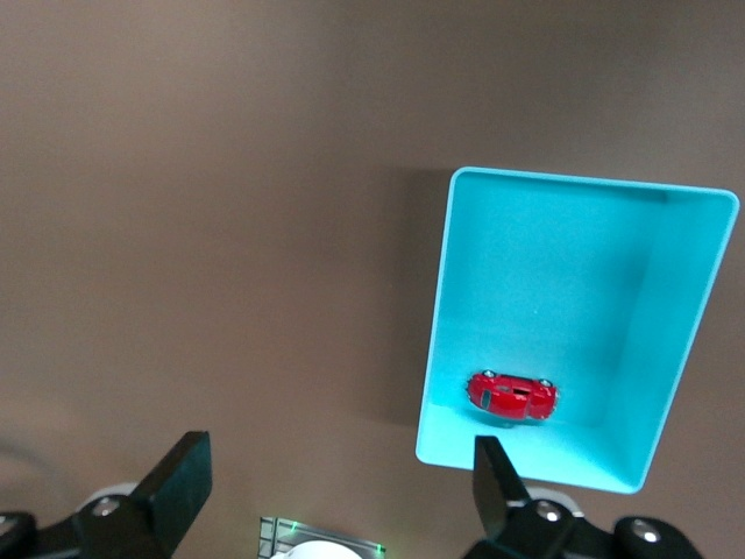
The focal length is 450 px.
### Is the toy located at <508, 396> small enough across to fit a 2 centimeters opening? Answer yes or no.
No

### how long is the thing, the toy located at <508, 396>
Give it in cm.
Approximately 10.0 centimeters

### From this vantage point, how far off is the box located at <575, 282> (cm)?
Approximately 48.8 centimeters

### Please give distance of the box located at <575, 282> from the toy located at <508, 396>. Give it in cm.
Approximately 14.6 centimeters

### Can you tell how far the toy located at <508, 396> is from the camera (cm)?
Approximately 50.0 centimeters

